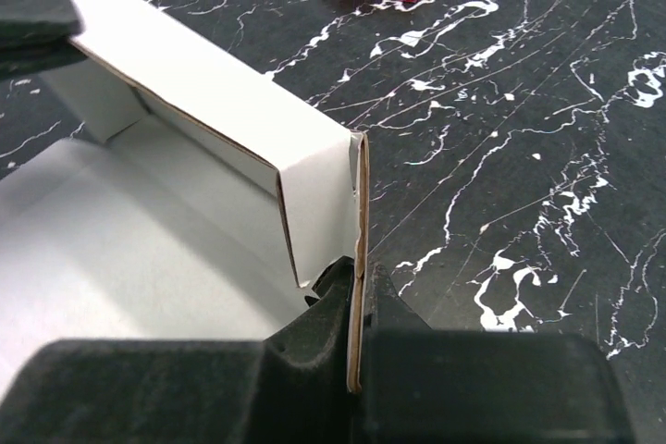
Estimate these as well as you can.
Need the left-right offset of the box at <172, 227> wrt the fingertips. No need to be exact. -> left 9 cm
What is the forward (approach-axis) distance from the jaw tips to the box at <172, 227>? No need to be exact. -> 3 cm
